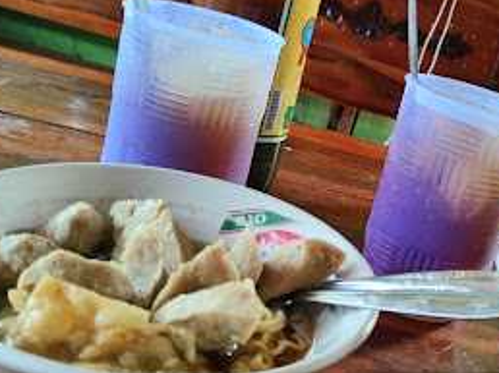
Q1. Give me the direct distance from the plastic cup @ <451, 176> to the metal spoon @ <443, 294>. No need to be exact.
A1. Approx. 12 cm.

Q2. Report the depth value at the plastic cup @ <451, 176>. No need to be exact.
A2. Approx. 59 cm.

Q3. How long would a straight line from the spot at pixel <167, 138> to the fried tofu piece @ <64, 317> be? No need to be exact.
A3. Approx. 21 cm.

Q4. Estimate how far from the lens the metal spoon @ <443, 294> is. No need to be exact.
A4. Approx. 49 cm.

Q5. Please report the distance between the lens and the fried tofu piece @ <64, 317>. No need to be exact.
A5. Approx. 41 cm.

